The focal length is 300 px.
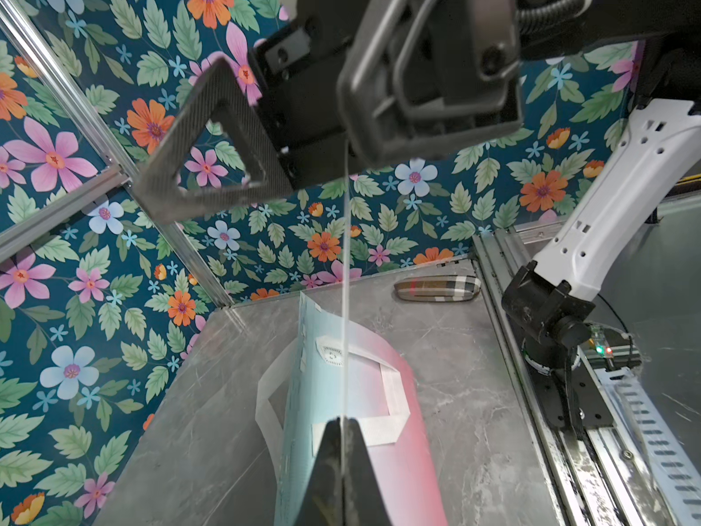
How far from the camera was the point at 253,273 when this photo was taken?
2.838ft

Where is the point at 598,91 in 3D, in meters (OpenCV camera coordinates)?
(0.444, -0.286, 0.541)

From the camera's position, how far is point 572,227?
0.36 meters

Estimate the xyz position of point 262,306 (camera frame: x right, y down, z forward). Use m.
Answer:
(-0.239, 0.110, 0.806)

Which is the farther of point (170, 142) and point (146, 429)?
point (146, 429)

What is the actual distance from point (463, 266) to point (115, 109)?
0.82m

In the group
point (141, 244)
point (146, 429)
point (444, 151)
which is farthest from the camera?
point (141, 244)

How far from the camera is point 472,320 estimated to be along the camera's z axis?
0.56m

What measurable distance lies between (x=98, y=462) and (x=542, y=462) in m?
0.75

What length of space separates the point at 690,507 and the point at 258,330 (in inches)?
28.82

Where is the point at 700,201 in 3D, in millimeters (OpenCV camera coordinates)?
(692, -114, 600)

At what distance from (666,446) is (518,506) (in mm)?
184

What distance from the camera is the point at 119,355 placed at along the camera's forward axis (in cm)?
62.6

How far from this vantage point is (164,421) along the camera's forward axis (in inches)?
24.53

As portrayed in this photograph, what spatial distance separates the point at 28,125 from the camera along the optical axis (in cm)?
55.3

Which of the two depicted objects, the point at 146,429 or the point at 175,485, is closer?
the point at 175,485

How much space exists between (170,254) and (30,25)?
480mm

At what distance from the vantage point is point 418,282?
2.071 ft

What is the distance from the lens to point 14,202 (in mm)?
513

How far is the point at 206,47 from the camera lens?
554mm

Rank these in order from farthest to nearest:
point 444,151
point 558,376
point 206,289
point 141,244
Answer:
point 206,289 → point 141,244 → point 558,376 → point 444,151

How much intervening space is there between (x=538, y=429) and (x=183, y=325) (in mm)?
801

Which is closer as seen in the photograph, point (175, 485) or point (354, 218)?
point (175, 485)
